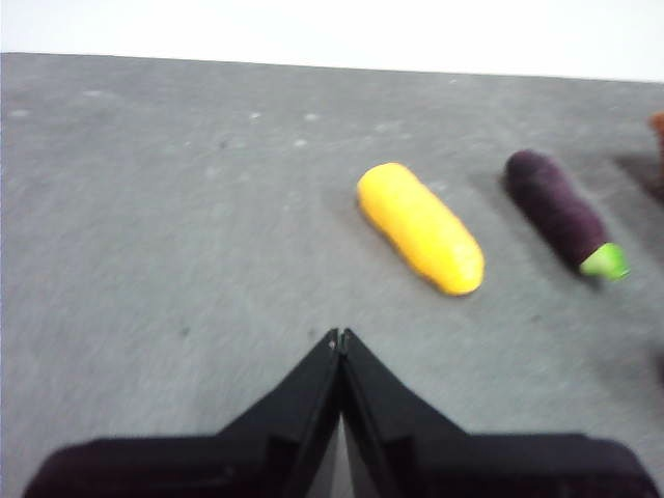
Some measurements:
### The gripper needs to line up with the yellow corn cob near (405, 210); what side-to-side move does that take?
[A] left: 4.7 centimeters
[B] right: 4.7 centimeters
[B]

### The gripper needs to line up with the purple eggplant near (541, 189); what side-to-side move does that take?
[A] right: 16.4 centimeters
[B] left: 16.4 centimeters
[A]

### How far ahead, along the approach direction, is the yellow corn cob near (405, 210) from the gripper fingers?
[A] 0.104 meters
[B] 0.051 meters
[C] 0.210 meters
[C]

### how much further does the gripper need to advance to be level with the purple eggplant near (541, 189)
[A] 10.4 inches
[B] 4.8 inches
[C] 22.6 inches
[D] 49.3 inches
[A]

